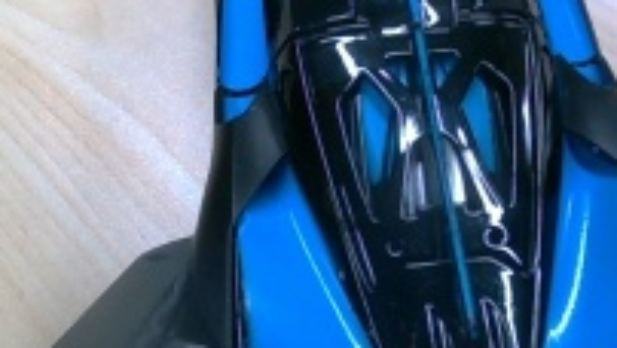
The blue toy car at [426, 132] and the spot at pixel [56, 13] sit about 4.1 inches from each other.
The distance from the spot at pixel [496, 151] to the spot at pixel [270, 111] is 1.3 inches.
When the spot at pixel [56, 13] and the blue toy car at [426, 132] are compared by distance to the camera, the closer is the blue toy car at [426, 132].
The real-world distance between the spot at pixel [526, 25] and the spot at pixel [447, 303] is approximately 1.8 inches.
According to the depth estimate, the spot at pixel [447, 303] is 3.0 inches from the camera.
